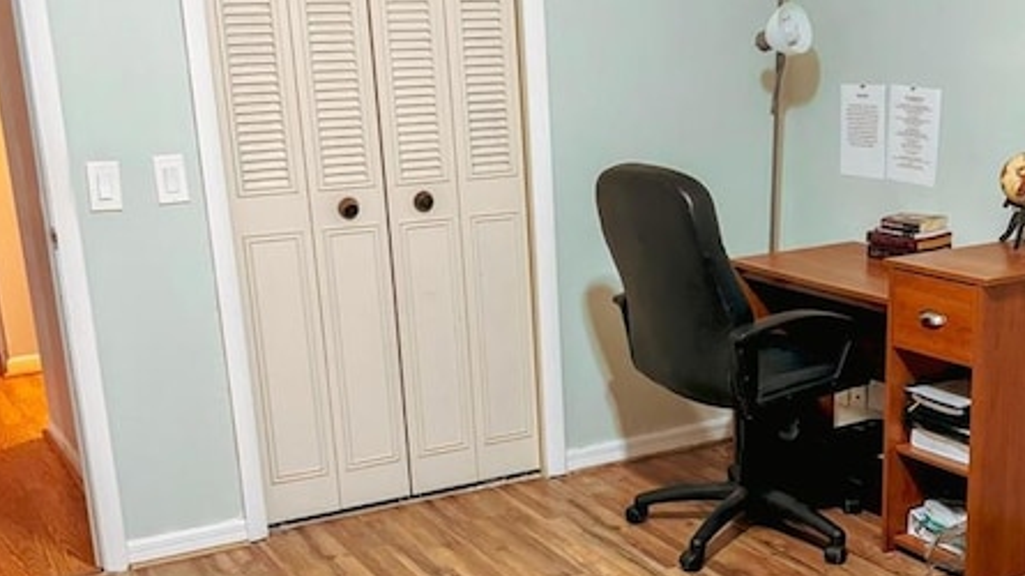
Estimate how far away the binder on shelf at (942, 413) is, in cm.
354.5
